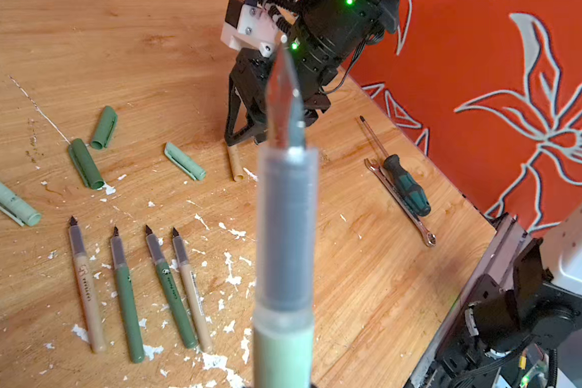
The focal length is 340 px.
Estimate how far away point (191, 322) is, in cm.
31.9
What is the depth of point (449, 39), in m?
0.64
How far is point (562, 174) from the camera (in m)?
0.60
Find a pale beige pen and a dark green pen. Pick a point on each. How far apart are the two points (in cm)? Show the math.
Pale beige pen: pixel (80, 259), depth ≈ 29.9 cm
Dark green pen: pixel (164, 275), depth ≈ 32.4 cm
Difference across the image ≈ 6.9 cm
Depth difference = 32.4 − 29.9 = 2.5 cm
Total distance = √(difference across the image² + depth difference²) = √(6.9² + 2.5²) = 7.3 cm
